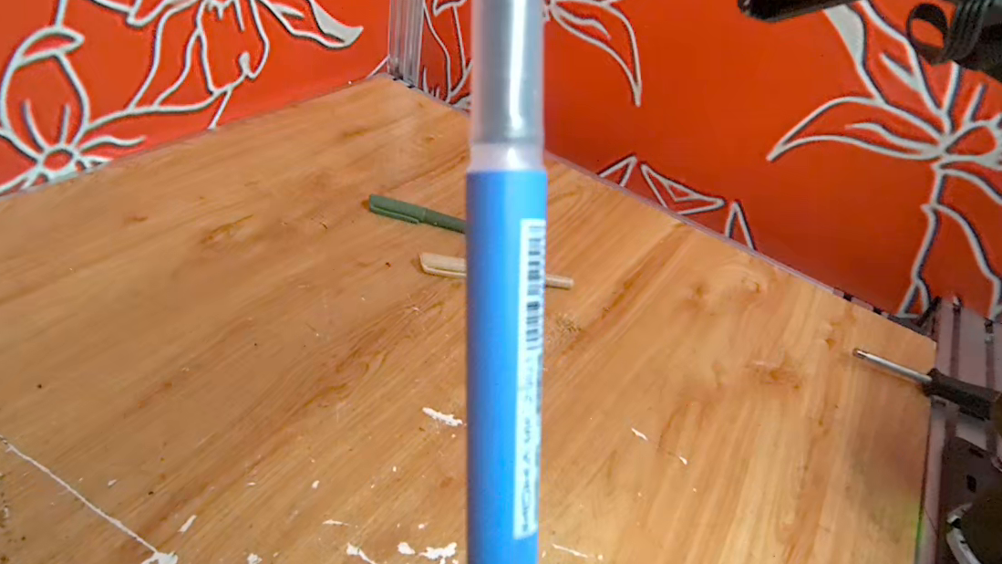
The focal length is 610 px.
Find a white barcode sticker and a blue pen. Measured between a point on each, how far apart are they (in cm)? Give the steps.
White barcode sticker: pixel (532, 228), depth ≈ 8.2 cm
Blue pen: pixel (509, 179), depth ≈ 8.0 cm
Difference across the image ≈ 0.7 cm
Depth difference = 8.2 - 8.0 = 0.2 cm
Distance = √(difference across the image² + depth difference²) = √(0.7² + 0.2²) = 0.7 cm
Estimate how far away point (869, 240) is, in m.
0.662
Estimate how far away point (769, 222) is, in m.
0.717
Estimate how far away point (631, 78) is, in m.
0.741
